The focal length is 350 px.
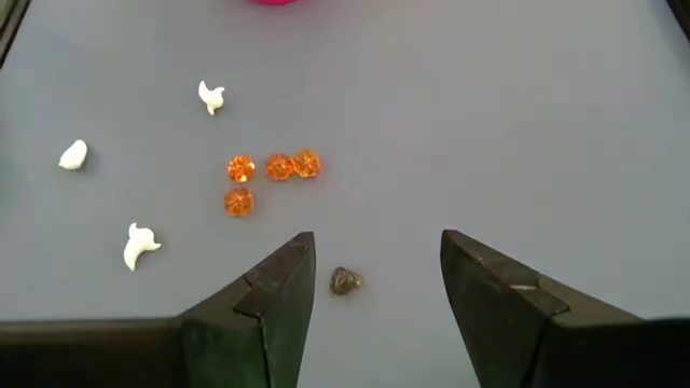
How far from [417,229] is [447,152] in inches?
3.06

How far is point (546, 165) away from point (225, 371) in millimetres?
330

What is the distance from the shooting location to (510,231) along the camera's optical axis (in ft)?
0.938

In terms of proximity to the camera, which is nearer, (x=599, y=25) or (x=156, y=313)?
(x=156, y=313)

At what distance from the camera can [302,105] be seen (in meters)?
0.327

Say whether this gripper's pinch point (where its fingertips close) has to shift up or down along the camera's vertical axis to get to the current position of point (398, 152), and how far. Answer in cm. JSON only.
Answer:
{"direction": "up", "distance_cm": 5.6}

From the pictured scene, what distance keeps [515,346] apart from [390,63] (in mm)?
323

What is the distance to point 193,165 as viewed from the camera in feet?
0.986

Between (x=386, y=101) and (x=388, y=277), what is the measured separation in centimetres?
16.2

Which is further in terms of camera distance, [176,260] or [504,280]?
[176,260]

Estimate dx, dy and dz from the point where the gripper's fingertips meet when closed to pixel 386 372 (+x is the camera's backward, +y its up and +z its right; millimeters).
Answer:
(-136, -105, 20)

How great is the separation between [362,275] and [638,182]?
25.7cm

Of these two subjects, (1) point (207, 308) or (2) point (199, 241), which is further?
(2) point (199, 241)

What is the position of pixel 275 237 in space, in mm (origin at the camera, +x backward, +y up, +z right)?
(-279, -34, -53)

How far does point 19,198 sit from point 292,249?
1.042ft

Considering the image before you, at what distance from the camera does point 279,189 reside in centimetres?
29.4

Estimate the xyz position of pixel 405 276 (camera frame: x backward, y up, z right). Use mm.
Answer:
(-270, -62, 48)

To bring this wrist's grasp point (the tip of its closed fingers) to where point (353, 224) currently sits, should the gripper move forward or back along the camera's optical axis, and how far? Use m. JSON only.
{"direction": "forward", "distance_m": 0.175}

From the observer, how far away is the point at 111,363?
0.120 feet

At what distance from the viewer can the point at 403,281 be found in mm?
268

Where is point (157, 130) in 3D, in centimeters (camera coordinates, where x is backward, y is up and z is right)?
(-31.3, 5.7, -16.5)

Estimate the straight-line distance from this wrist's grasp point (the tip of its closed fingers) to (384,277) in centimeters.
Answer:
16.8

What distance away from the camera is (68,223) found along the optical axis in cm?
27.9

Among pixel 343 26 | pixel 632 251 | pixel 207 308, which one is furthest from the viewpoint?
pixel 343 26

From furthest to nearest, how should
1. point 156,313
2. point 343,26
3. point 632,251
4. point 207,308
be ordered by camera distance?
point 343,26 → point 632,251 → point 156,313 → point 207,308

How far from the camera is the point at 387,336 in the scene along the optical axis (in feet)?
0.832

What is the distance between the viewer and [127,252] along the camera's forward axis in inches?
10.44
